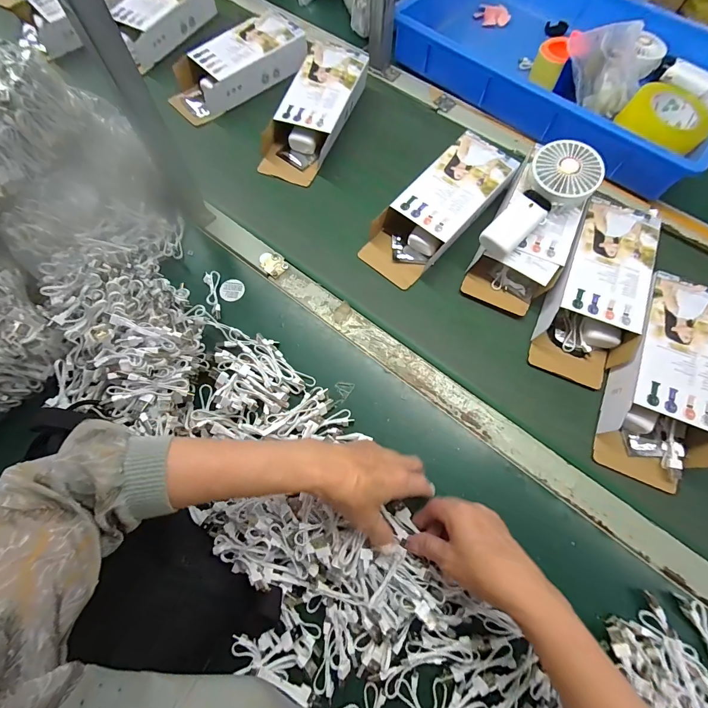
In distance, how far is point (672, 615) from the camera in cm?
36.0

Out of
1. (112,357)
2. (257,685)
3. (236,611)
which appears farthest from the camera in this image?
(112,357)

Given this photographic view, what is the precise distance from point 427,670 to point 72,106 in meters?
0.76

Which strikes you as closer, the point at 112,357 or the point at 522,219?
the point at 112,357

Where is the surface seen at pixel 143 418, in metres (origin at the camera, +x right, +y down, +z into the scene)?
(-0.228, 0.071, 0.374)

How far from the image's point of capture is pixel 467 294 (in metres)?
0.50

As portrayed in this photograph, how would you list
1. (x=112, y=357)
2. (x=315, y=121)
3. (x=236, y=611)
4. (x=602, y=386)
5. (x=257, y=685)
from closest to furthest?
(x=257, y=685)
(x=236, y=611)
(x=112, y=357)
(x=602, y=386)
(x=315, y=121)

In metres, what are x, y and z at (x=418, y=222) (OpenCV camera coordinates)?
(0.088, -0.180, 0.486)

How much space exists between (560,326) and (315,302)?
0.34 meters

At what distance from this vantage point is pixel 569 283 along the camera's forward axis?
453 mm

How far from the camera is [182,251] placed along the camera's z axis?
50.5 cm

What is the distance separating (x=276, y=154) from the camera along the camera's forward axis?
1.938 ft

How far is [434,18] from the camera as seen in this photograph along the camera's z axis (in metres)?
0.71

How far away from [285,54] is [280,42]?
0.02 m

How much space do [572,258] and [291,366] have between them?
39.3 cm

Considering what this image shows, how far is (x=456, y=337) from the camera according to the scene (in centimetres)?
50.1

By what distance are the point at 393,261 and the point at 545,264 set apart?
0.661 ft

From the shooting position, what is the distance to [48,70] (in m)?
0.41

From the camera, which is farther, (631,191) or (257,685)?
(631,191)

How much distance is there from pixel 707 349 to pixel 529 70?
0.57m

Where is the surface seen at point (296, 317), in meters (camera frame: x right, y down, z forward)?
(-0.078, -0.049, 0.472)

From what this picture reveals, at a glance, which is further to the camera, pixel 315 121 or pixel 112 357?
pixel 315 121

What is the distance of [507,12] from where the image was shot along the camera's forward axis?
715 millimetres
